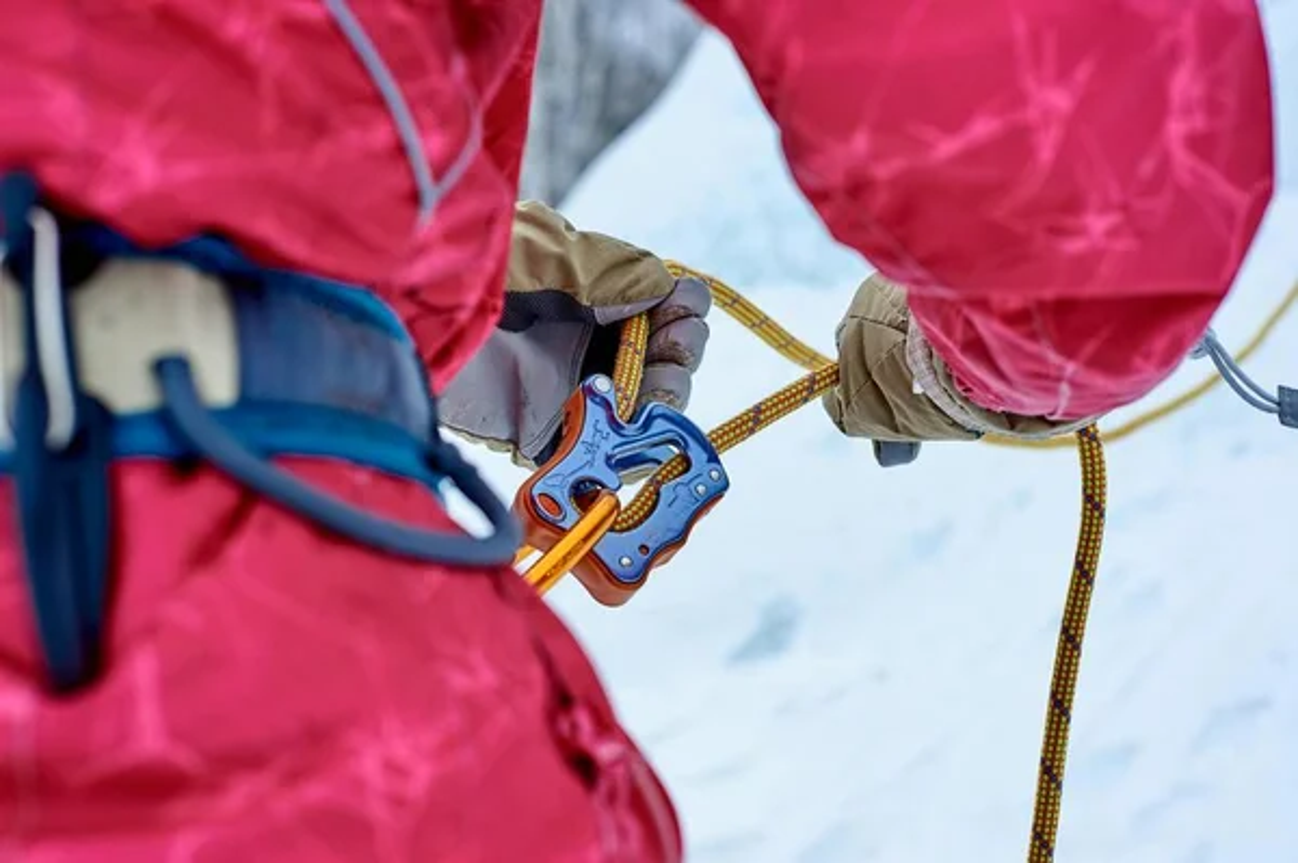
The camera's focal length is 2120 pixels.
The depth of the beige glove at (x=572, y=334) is 0.840m.
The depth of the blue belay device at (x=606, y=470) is 0.773m.
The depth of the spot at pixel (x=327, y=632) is 0.503m.
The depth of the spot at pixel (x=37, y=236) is 0.495m.
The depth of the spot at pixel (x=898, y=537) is 1.079m.
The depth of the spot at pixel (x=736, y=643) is 1.052m.
